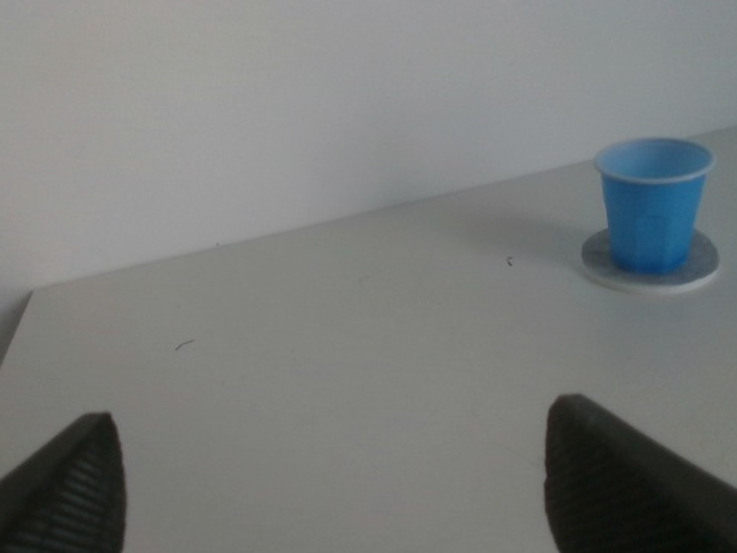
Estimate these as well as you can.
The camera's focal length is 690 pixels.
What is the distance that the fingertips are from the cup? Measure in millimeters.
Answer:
442
